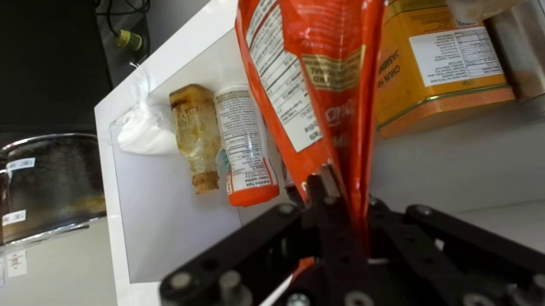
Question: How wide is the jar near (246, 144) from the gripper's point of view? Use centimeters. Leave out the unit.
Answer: 5.1

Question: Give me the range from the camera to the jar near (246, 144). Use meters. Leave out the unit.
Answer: 0.362

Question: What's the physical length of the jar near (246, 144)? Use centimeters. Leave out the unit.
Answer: 14.4

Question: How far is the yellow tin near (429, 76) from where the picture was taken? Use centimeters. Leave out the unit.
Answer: 25.2

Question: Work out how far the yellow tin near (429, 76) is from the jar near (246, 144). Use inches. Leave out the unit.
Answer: 7.8

